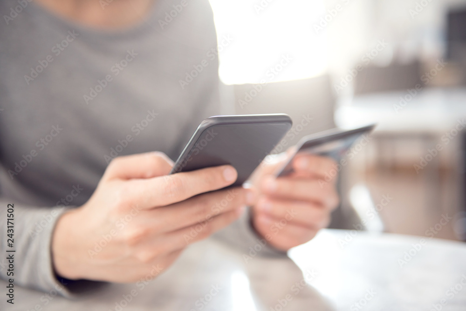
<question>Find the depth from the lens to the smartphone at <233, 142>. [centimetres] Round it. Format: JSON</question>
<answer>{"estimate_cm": 28}</answer>
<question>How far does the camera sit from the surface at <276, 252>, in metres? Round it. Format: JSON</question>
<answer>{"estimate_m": 0.40}</answer>
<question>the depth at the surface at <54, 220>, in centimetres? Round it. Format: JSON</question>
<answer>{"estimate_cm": 32}</answer>
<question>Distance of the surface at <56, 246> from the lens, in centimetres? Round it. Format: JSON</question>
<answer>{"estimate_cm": 32}</answer>
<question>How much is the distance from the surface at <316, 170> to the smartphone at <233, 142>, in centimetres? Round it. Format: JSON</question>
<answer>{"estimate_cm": 17}</answer>
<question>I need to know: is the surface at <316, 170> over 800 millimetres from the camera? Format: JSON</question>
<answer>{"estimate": false}</answer>
